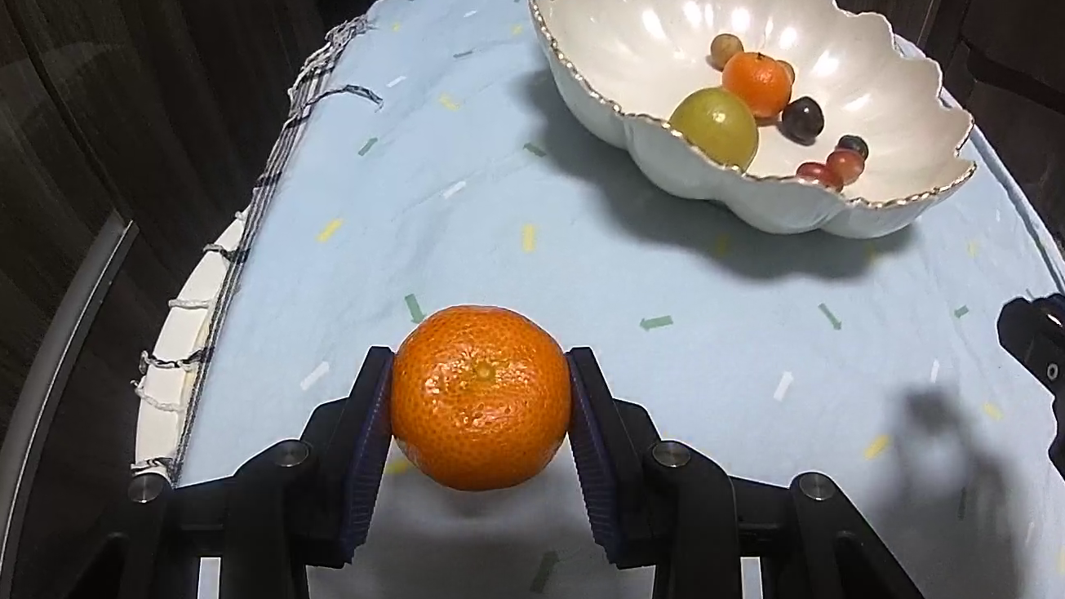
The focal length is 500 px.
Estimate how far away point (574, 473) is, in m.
0.16
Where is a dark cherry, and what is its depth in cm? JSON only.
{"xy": [800, 121], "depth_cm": 25.3}
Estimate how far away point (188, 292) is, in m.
0.23
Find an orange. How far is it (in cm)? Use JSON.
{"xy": [482, 383], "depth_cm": 9.6}
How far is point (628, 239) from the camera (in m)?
0.23
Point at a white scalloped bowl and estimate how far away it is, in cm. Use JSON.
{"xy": [627, 29], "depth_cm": 32.0}
